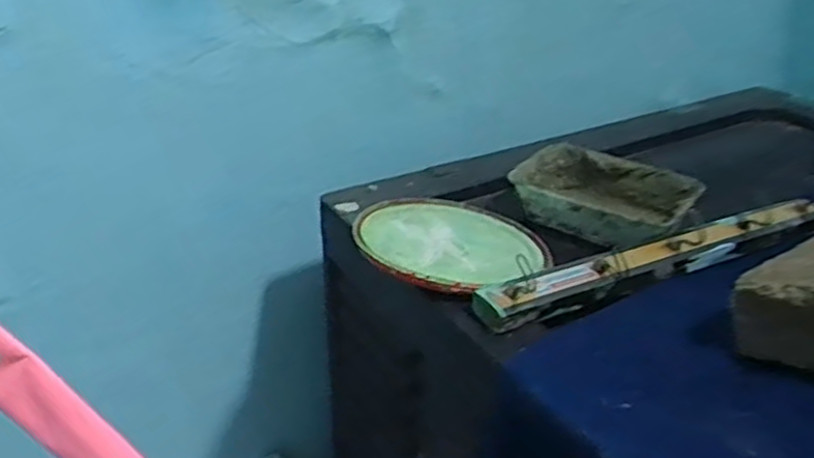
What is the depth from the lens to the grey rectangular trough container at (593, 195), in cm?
76.9
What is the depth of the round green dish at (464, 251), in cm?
70.9
